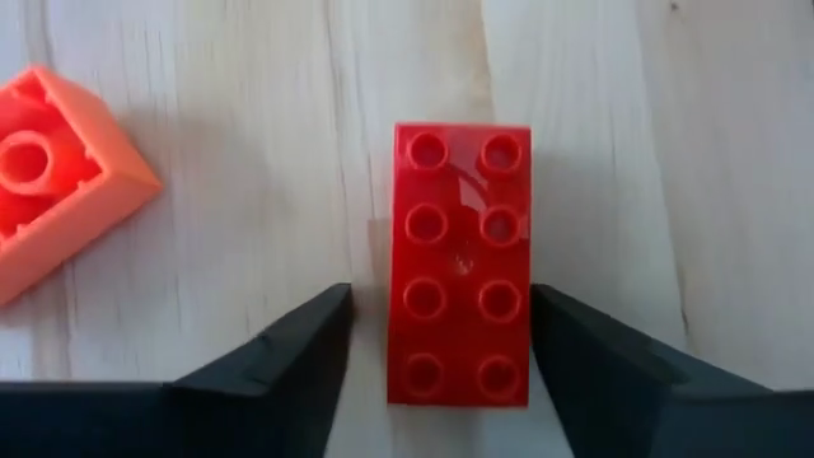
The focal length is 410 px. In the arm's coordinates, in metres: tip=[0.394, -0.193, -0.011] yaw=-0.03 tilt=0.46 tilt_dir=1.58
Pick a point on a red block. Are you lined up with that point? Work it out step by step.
Red block: at (459, 342)
Going straight down, the gripper lands at: (447, 304)
Error right in the picture ~ 0.001 m
Error up in the picture ~ -0.006 m
Picture right, in the arm's axes = (cos(yaw), sin(yaw)) = (cos(-0.03), sin(-0.03)) = (1.000, -0.030)
Picture up, in the arm's axes = (-sin(yaw), cos(yaw)) = (0.030, 1.000)
Move = error right * picture right + error up * picture up = 0.001 * (1.000, -0.030) + (-0.006) * (0.030, 1.000) = (0.001, -0.006) m
Goal = tip + move = (0.394, -0.193) + (0.001, -0.006) = (0.395, -0.199) m
Length of the move = sqrt(0.001**2 + (-0.006)**2) = 0.006 m
Lined up (within 0.02 m)? 0.006 < 0.02, so yes
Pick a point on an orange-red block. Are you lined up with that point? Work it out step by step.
Orange-red block: at (78, 178)
Going straight down, the gripper lands at: (447, 304)
Error right in the picture ~ -0.083 m
Error up in the picture ~ 0.029 m
Picture right, in the arm's axes = (cos(yaw), sin(yaw)) = (cos(-0.03), sin(-0.03)) = (1.000, -0.030)
Picture up, in the arm's axes = (-sin(yaw), cos(yaw)) = (0.030, 1.000)
Move = error right * picture right + error up * picture up = -0.083 * (1.000, -0.030) + 0.029 * (0.030, 1.000) = (-0.082, 0.031) m
Goal = tip + move = (0.394, -0.193) + (-0.082, 0.031) = (0.312, -0.162) m
Length of the move = sqrt((-0.082)**2 + 0.031**2) = 0.088 m
Lined up (within 0.02 m)? 0.088 >= 0.02, so no
